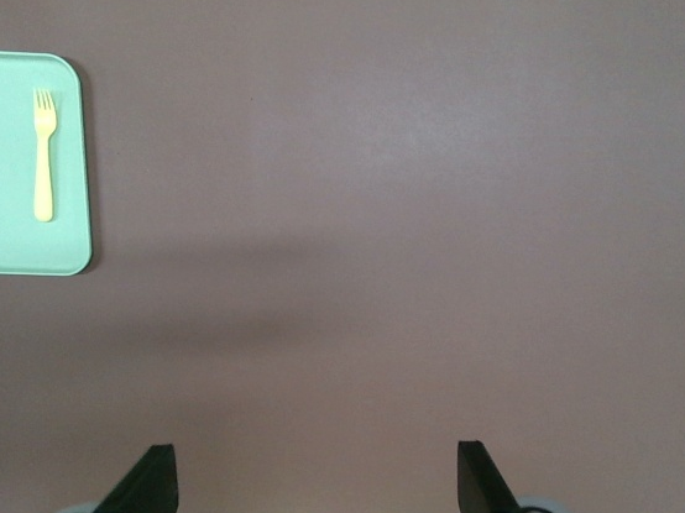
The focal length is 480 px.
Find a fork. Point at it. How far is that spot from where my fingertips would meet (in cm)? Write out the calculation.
Where the fingertips would meet: at (317, 449), depth ≈ 16.4 cm
Fork: at (42, 155), depth ≈ 58.2 cm
Forward = object depth − fingertip depth = 58.2 − 16.4 = 41.8 cm
Right of the fingertips ≈ -36.6 cm
Down from the fingertips ≈ -20.7 cm
Distance = √(forward² + right² + down²) = √(41.8² + (-36.6)² + (-20.7)²) = 59.3 cm
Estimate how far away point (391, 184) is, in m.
0.602
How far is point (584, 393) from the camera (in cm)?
66.5
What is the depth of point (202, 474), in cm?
68.4
